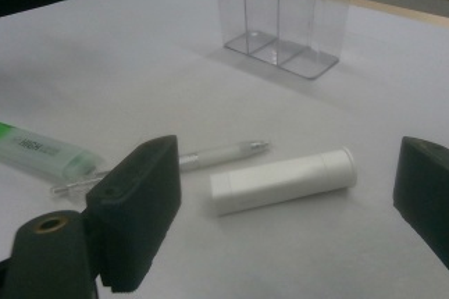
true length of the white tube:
3.5 inches
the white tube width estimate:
0.9 inches
